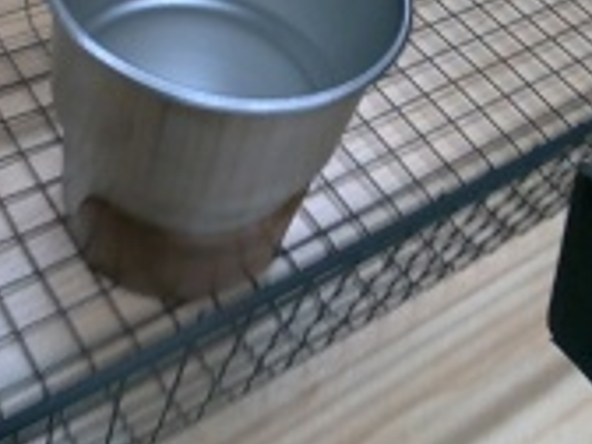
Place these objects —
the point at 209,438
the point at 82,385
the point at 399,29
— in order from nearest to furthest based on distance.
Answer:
the point at 82,385
the point at 399,29
the point at 209,438

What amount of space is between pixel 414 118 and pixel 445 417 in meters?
0.098

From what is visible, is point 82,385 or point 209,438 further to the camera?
point 209,438

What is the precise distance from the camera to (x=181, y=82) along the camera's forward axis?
184 mm

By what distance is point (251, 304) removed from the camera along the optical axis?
123 millimetres

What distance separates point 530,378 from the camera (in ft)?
0.746

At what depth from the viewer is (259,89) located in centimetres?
19.1

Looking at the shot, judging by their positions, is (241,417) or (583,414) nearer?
(241,417)

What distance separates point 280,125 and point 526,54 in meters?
0.179

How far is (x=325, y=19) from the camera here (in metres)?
0.192

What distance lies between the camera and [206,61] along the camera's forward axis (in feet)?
0.627

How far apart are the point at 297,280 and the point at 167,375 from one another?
8.2 centimetres

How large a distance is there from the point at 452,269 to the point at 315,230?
0.041m

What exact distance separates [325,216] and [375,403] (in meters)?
0.055

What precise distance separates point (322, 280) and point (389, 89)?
5.92 inches

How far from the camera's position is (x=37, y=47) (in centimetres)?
23.8

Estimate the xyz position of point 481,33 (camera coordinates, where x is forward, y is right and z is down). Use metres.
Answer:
(0.296, 0.066, -0.070)

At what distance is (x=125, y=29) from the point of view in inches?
7.40

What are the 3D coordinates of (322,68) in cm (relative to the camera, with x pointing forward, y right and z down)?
(19.6, 0.6, -3.9)

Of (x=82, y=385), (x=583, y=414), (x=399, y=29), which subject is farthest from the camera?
(x=583, y=414)

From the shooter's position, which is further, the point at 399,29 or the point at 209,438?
the point at 209,438

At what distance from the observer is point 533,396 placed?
0.737 feet

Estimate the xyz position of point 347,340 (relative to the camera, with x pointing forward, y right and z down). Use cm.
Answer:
(21.7, 1.2, 3.1)
